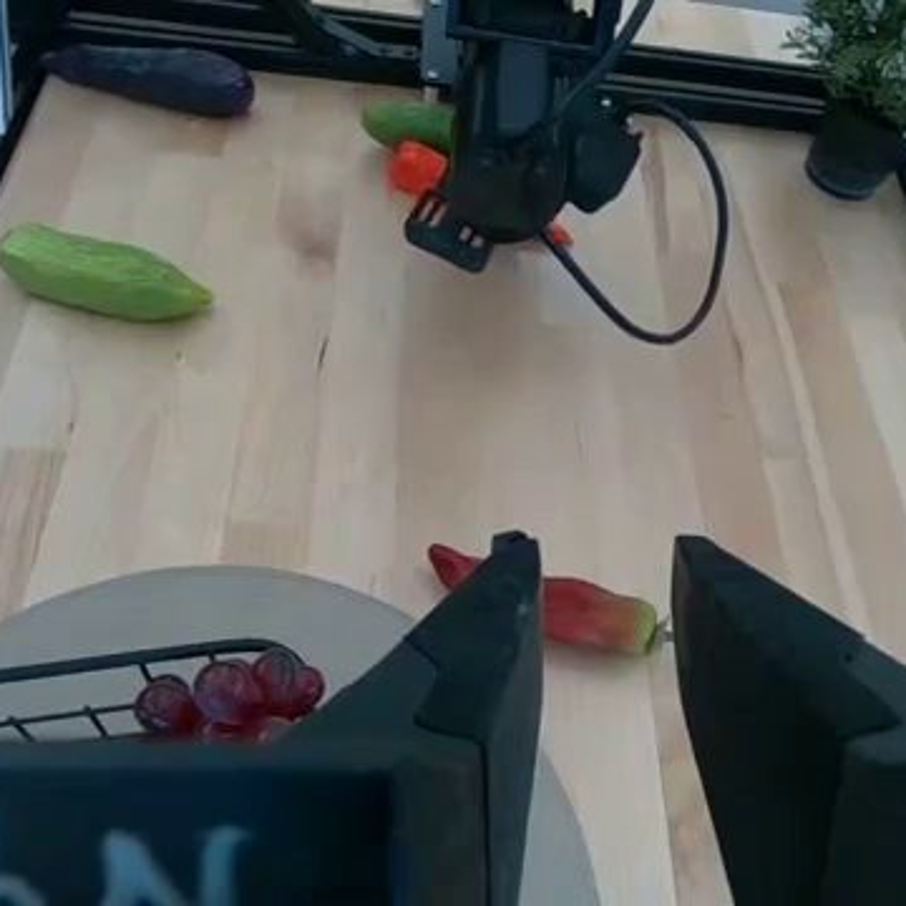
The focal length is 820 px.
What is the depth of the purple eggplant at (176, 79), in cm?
63.0
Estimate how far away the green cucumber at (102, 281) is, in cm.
49.9
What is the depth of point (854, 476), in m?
0.537
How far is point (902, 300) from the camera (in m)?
0.637
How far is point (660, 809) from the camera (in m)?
0.403
